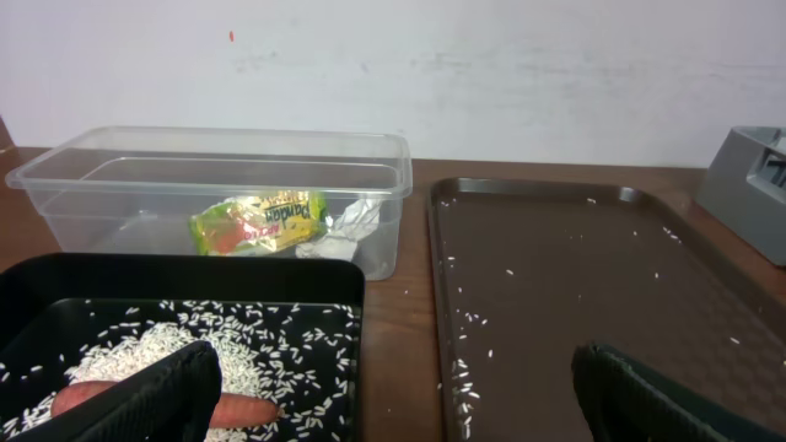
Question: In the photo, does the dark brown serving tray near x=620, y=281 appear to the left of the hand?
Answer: nope

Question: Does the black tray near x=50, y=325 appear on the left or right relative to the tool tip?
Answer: left

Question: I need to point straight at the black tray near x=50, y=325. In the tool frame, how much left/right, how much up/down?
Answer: left: 26.6cm, down: 13.4cm

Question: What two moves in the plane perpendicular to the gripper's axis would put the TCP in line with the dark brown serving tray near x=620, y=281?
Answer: right: 21.5cm, down: 14.7cm

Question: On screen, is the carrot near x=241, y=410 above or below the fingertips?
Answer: below

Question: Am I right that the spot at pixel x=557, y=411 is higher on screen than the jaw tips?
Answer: nope

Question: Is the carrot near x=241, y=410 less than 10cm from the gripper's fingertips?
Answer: nope

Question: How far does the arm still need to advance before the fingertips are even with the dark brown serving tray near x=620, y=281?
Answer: 24.5cm

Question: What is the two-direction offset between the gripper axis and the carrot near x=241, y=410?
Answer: left: 9.1cm, down: 13.2cm

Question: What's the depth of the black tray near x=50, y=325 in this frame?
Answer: 30.4cm

